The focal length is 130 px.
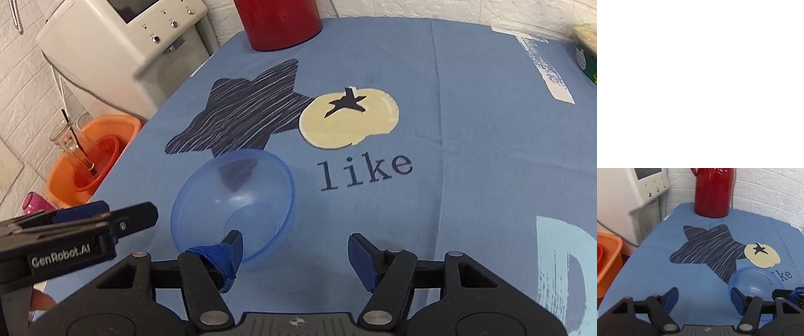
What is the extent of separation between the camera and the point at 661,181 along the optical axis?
433 millimetres

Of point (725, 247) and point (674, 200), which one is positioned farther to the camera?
point (674, 200)

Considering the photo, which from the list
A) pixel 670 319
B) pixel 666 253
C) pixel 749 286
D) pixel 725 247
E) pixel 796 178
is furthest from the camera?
pixel 796 178

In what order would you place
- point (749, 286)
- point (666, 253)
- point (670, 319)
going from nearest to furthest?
point (670, 319) → point (749, 286) → point (666, 253)

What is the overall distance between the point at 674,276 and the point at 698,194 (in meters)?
0.31

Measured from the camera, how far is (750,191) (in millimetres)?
462

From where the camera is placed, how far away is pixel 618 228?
421 mm

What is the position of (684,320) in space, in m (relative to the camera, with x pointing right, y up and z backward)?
(-0.026, -0.106, -0.179)

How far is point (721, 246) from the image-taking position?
32.1 cm

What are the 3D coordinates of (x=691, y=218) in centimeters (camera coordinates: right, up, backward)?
(-3.2, 11.2, -42.3)

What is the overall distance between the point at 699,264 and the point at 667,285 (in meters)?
0.08

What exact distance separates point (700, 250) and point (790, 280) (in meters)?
0.23

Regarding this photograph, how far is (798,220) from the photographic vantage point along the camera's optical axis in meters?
0.47

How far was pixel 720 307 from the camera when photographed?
199 mm

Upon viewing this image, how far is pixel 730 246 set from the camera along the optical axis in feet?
1.07

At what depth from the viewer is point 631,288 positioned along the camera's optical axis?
21.4cm

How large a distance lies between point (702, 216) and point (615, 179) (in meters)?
0.33

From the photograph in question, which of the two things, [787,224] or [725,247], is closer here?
[725,247]

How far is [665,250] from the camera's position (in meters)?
0.30

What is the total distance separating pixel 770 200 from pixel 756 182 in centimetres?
9.6

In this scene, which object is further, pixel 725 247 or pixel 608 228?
pixel 608 228

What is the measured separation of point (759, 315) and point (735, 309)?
0.14 m

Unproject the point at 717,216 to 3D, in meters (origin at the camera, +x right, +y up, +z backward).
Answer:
(0.060, 0.124, -0.443)
